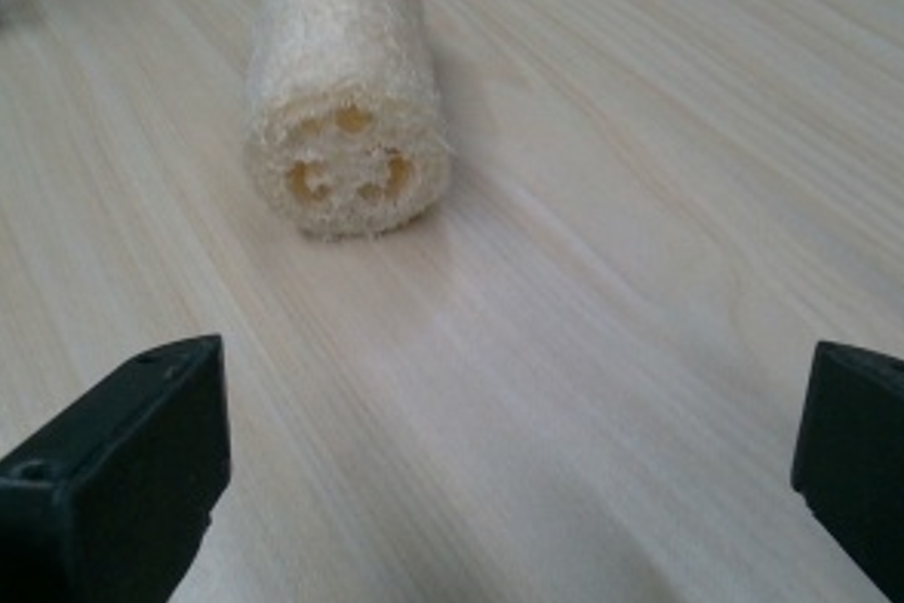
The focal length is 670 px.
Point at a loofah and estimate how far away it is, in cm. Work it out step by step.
Pixel: (345, 87)
Edge pixels: (250, 93), (438, 93)
Size in the image = 438 - 250 = 188 px
Real size ≈ 4.3 cm
Depth = focal length × real size / size in the image = 670 × 4.3 / 188 = 15.3 cm
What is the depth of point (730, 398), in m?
0.149
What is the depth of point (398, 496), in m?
0.140
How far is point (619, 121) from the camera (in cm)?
20.1
